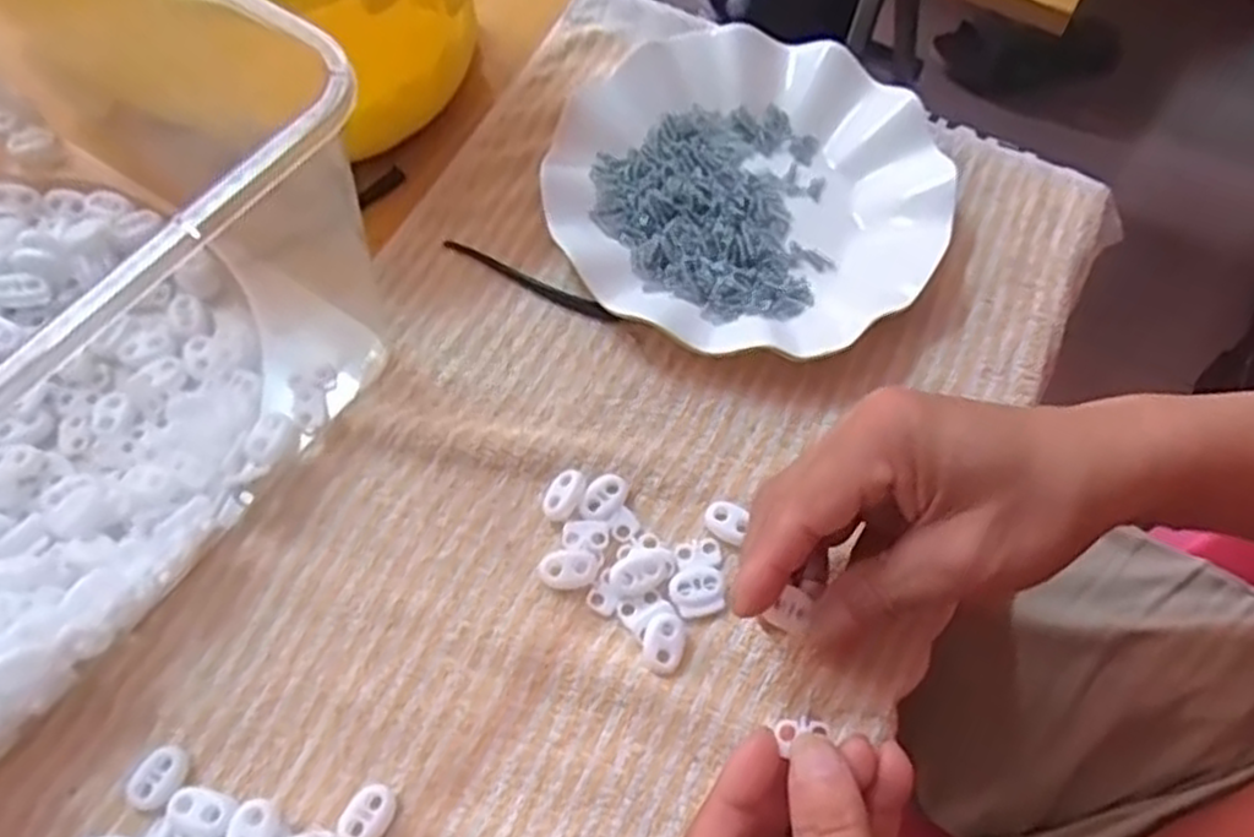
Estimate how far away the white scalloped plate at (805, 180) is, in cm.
42.0
